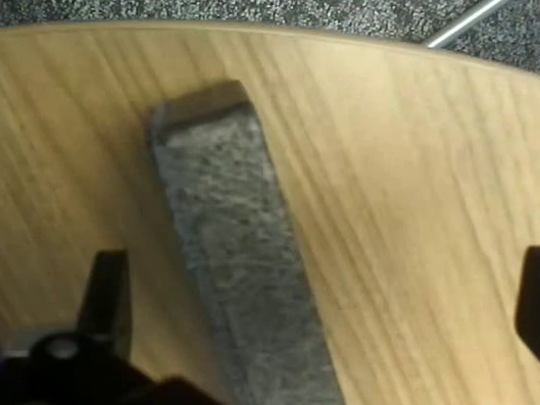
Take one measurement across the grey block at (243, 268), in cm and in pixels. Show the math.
True span ≈ 2.9 cm
Edges: (196, 283), (298, 252)
Span in pixels = √((298 - 196)² + (283 - 252)²) = 107 px
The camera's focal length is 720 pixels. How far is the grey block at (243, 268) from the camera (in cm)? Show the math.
Depth = focal length · true span / span in pixels = 720 · 2.9 / 107 = 19.5 cm
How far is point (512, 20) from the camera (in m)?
0.93
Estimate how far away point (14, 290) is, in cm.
25.3
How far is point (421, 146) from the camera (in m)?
0.23
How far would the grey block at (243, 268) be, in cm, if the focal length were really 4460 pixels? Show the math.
Depth = focal length · true span / span in pixels = 4460 · 2.9 / 107 = 120.9 cm
